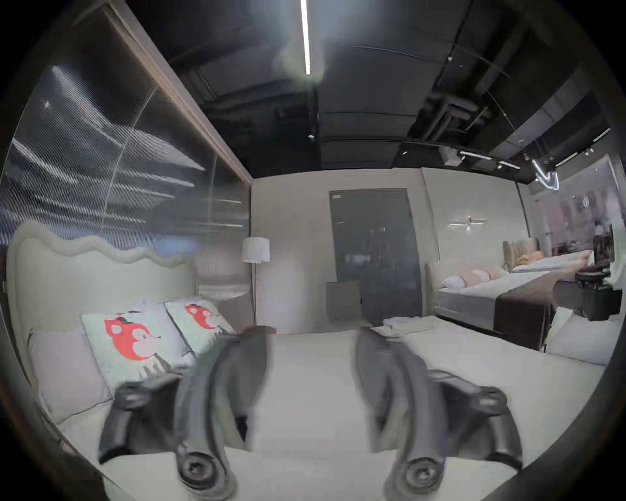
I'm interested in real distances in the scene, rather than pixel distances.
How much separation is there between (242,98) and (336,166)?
1989mm

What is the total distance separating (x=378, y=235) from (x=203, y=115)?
3.018 meters

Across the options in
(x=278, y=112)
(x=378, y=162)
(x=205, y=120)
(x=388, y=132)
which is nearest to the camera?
(x=205, y=120)

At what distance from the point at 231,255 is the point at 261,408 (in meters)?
2.134

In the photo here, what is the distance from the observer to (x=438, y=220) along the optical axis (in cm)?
289.8

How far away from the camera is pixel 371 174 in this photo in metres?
3.106

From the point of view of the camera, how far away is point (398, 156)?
3141 millimetres

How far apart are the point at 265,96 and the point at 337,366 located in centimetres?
328.9

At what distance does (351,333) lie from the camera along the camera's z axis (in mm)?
1196

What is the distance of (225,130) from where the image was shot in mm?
2823

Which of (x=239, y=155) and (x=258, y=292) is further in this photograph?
(x=239, y=155)

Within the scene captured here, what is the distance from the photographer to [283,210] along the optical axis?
3.069 meters

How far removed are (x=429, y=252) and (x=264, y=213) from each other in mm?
2980

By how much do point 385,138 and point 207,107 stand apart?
2.852 meters

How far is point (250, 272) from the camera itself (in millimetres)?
2851

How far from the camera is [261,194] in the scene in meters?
3.135

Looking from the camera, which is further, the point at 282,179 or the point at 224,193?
the point at 282,179

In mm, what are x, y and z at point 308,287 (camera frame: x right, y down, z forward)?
(-74, 577, 2852)

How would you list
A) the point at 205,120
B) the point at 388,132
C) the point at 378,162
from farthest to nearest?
the point at 378,162, the point at 388,132, the point at 205,120

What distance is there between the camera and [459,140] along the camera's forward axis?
2.980 metres

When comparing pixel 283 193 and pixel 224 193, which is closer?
pixel 224 193

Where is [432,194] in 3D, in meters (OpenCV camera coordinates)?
(2.275, -1.069, 2.975)

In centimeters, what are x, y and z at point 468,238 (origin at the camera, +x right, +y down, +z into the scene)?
(301.8, -22.6, 280.8)
